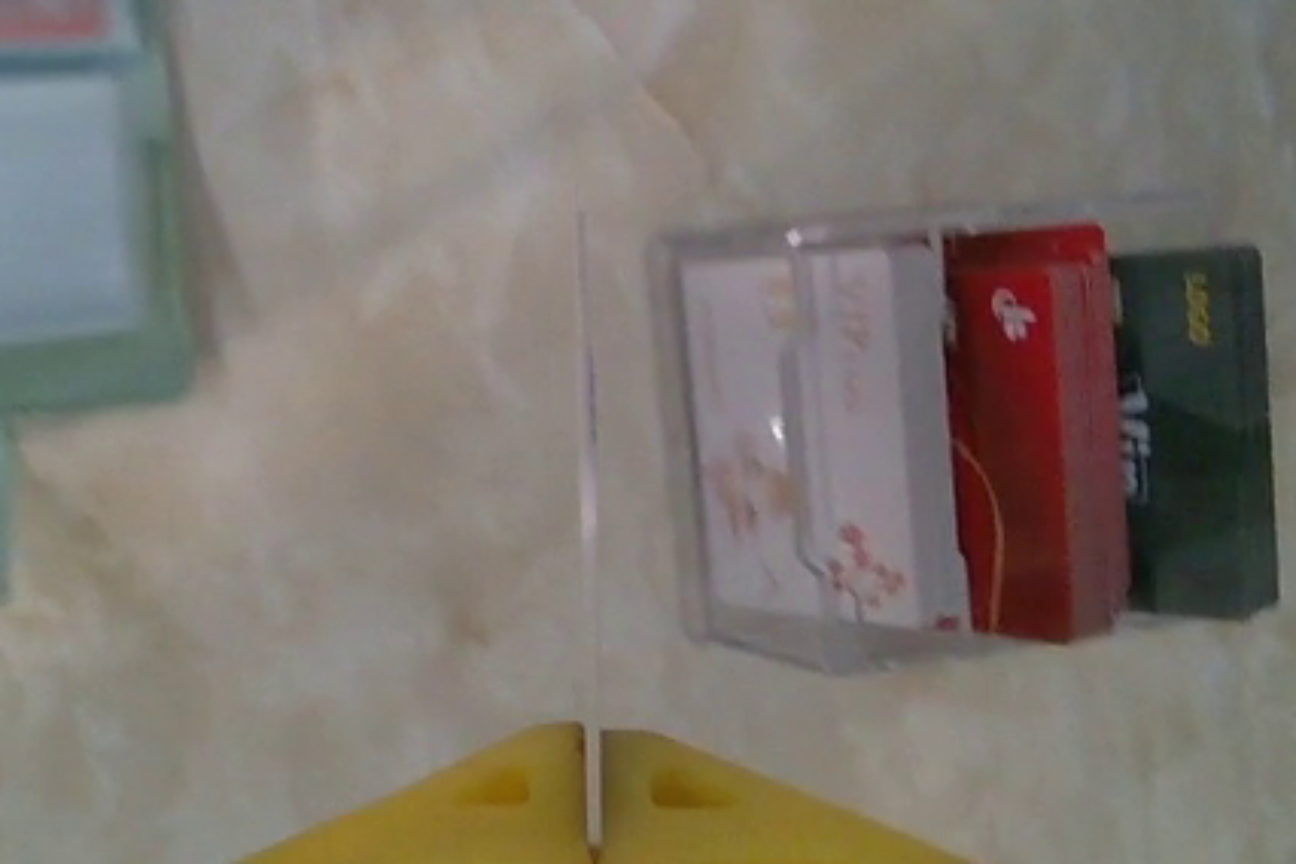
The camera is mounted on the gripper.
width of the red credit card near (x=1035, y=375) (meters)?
0.035 meters
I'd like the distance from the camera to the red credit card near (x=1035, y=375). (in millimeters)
Approximately 264 millimeters.
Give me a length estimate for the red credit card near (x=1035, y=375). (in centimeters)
About 9.3 centimeters.
